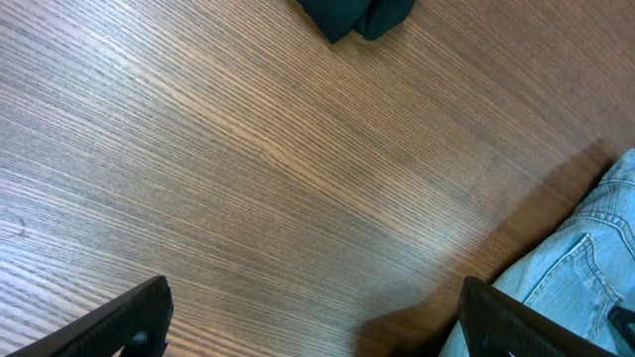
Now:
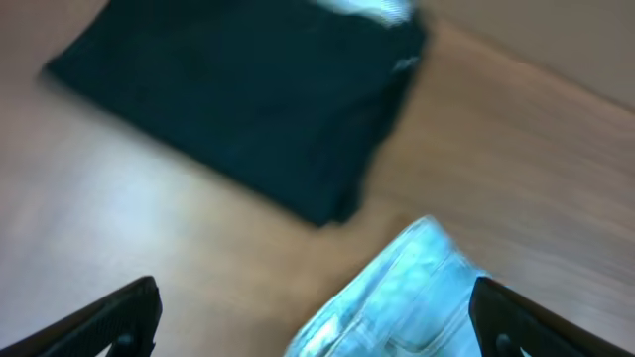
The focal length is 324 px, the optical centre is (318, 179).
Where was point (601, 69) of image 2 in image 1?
out of view
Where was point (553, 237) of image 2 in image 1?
[598, 145]
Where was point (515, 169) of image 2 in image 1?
[596, 49]
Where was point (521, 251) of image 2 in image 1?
[558, 151]
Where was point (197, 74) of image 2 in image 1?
out of view
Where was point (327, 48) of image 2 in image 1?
out of view
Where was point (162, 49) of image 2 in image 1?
out of view
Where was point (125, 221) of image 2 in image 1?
out of view
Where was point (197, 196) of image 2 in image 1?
out of view
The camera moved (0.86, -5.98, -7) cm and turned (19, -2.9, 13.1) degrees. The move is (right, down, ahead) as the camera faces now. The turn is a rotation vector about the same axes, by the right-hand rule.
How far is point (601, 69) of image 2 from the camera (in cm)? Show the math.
Same point in image 1: out of view, so can't triangulate
Depth by eye ≈ 39.3 cm
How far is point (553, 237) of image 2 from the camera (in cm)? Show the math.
Same point in image 1: (598, 145)
Lens distortion: small
With the camera's turn undone = (598, 145) rotated by (-19, 2.9, -13.1) degrees = (621, 186)
Disparity in x = 621 - 553 = 68 px
Pixels from centre = 621 - 318 = 303 px
Depth = (focal length * move right - pixels from centre * move ahead) / disparity = (324 * 0.86 - 303 * (-7)) / 68 = (278.64 - (-2121)) / 68 = 2399.64 / 68 = 35.3 cm
